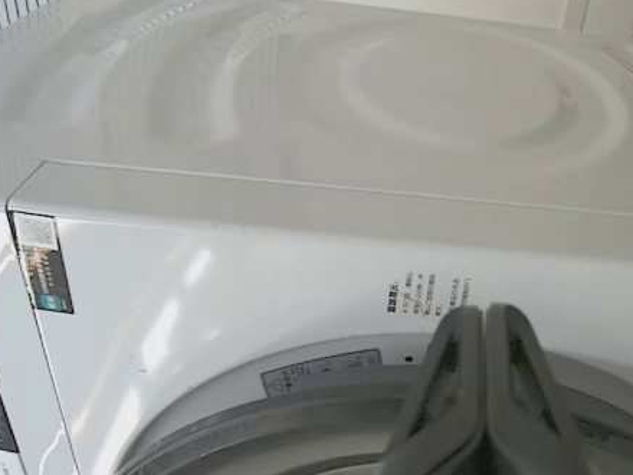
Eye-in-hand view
Please estimate how far point x=478, y=287 lies from point x=281, y=242. I need it in inches. Roughly is fine. -> approx. 5 in
Would you say point x=568, y=48 or point x=402, y=315 is farther from the camera? -> point x=568, y=48
how far is point x=402, y=315 from point x=568, y=48 in real life
I need it in inches. Roughly is fine. -> approx. 17 in
Point x=65, y=281 is how far from point x=376, y=346 (inches)? Roughly is fine. -> approx. 7 in
I want to know how far point x=417, y=251 is from the camera. I need it in inches. Roughly is fine. -> approx. 16 in
What's the range from the camera to point x=376, y=346 (inches)? Roughly is fine. -> approx. 17 in
